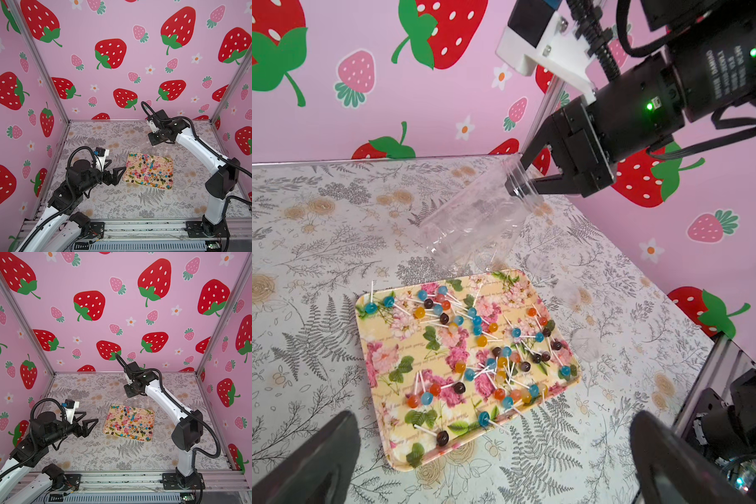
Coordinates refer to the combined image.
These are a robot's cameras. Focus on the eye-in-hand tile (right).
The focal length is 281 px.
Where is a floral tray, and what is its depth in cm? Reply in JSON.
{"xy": [393, 436], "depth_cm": 30.6}
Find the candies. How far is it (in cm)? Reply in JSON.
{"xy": [498, 361], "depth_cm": 39.9}
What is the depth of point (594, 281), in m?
0.608
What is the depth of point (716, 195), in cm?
61.3
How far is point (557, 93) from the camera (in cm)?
81.4
